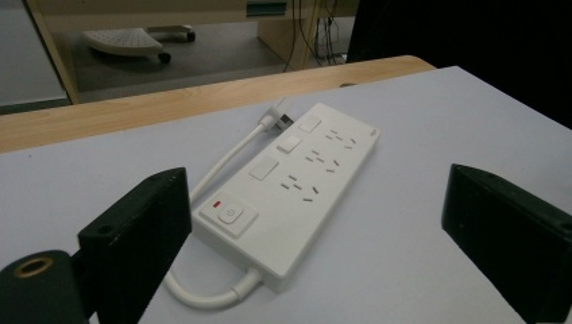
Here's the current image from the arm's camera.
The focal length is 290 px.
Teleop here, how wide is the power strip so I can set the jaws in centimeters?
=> About 8.4 centimetres.
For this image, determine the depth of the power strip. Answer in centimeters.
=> About 22.6 centimetres.
